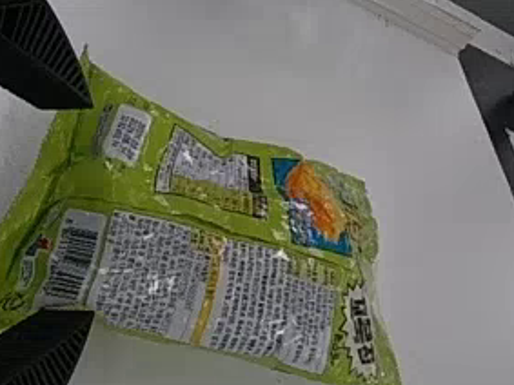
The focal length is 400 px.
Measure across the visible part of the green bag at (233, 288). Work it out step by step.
True size ≈ 24.0 cm
Edges: (22, 188), (396, 365)
Size in the image = √((396 − 22)² + (365 − 188)²) = 414 px
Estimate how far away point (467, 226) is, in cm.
40.1
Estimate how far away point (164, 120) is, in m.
0.24
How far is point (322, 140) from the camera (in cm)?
37.2
